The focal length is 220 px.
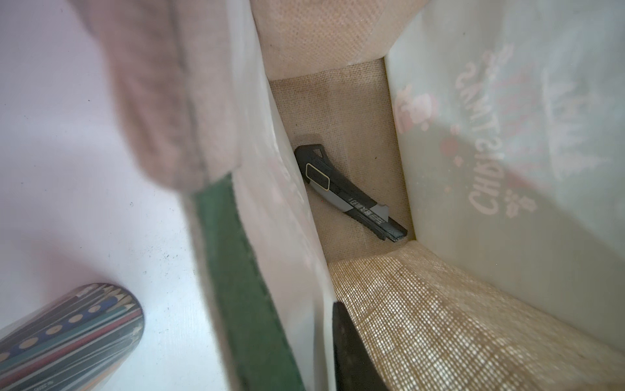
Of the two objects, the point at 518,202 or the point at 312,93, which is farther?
the point at 312,93

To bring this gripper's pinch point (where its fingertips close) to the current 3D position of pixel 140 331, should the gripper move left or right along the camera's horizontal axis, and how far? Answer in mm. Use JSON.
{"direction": "left", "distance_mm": 180}

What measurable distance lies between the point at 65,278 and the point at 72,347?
0.085 metres

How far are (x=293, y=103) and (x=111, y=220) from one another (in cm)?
21.9

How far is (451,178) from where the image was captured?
8.12 inches

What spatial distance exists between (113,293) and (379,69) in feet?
1.174

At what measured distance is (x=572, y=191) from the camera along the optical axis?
0.434 ft

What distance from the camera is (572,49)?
0.116 meters

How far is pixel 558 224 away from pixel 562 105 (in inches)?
2.74

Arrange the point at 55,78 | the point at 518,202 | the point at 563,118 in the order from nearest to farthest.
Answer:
the point at 563,118 → the point at 518,202 → the point at 55,78

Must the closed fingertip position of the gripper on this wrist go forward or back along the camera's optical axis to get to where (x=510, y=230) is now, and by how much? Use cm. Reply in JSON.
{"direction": "forward", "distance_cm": 7.3}

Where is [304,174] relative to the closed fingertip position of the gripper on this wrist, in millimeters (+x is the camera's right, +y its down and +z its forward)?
(-10, -68, 141)

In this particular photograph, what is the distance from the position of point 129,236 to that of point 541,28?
359mm

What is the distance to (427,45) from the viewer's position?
0.647 feet

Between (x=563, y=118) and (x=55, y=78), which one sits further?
(x=55, y=78)

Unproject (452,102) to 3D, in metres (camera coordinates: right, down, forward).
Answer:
(0.121, -0.072, 0.189)

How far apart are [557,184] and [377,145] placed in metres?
0.151

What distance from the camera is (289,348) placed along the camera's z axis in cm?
6.9

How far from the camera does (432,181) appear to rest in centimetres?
22.7

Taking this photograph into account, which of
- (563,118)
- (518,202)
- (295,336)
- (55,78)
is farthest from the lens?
(55,78)

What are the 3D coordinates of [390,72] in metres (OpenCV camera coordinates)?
(0.086, -0.126, 0.245)

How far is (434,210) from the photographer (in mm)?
233

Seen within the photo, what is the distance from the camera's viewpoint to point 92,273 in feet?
0.726

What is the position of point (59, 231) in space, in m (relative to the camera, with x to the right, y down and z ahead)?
(-0.250, 0.036, 0.215)

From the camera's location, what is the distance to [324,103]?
24.7 centimetres

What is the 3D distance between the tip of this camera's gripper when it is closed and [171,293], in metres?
0.214

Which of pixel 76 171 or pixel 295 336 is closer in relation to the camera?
pixel 295 336
